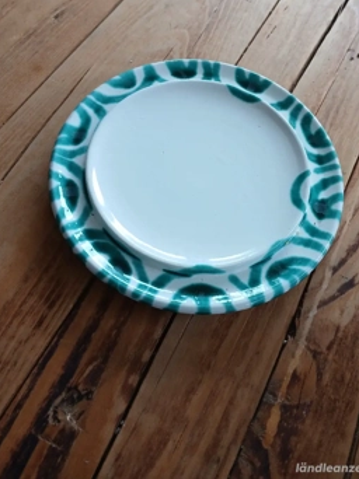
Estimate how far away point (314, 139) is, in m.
0.404
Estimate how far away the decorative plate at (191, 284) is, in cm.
41.8
